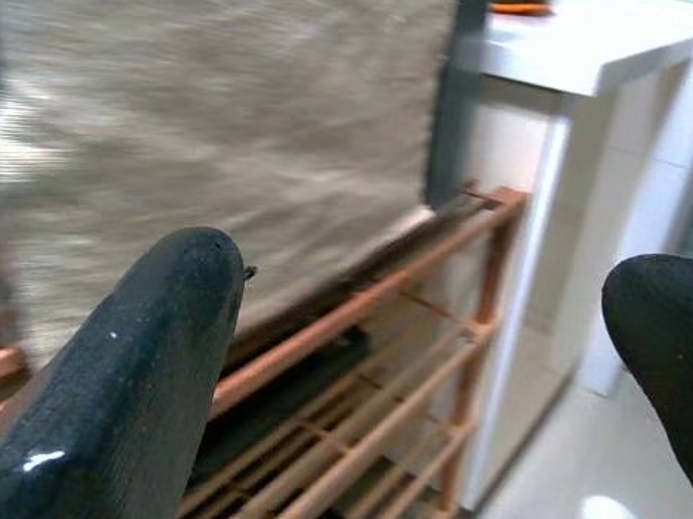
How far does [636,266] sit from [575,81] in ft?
1.722

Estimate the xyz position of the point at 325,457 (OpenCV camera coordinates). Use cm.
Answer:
(-1.9, 18.3, 56.0)

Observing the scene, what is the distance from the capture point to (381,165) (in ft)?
1.375

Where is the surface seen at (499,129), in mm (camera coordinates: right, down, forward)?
(169, -144, 632)

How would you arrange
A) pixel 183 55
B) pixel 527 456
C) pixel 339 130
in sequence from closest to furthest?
pixel 183 55 → pixel 339 130 → pixel 527 456

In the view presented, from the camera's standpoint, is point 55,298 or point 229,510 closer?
point 55,298

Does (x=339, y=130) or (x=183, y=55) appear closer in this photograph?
(x=183, y=55)

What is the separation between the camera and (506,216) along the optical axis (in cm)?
61.0

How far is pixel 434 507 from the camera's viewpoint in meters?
0.889

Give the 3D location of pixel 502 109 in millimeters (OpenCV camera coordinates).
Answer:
(170, -163, 621)

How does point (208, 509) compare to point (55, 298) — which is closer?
point (55, 298)

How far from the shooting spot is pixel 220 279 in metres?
0.090

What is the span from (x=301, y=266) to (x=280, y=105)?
0.360 ft

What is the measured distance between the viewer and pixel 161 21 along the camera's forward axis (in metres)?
0.255

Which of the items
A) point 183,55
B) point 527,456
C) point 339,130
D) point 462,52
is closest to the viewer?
point 183,55

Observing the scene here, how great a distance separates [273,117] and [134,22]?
9.2 centimetres

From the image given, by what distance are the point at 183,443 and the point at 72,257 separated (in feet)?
0.722

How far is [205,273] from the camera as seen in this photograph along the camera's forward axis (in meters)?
0.085

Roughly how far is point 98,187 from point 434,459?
0.636 meters

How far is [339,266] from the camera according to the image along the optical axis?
42.0 centimetres

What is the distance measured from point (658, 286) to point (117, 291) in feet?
0.242

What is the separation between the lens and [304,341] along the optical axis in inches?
15.99

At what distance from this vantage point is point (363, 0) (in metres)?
0.340
